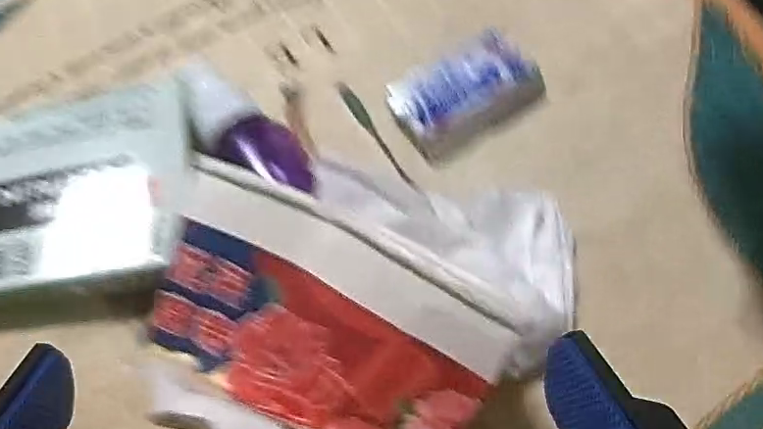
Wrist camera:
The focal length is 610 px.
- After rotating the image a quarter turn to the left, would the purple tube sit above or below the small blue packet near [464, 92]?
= below
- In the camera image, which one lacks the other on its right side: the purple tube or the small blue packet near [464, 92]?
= the small blue packet
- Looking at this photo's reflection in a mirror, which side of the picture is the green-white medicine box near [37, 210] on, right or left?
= right
